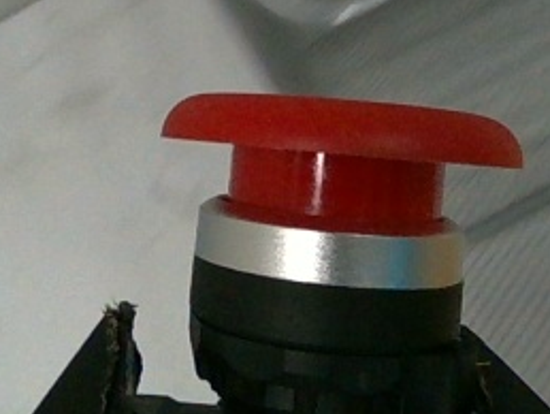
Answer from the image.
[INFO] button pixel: (325, 323)
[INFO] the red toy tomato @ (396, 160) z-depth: No red toy tomato in view.
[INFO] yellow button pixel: Yellow button not visible.
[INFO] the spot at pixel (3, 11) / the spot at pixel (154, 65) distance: 6 inches.
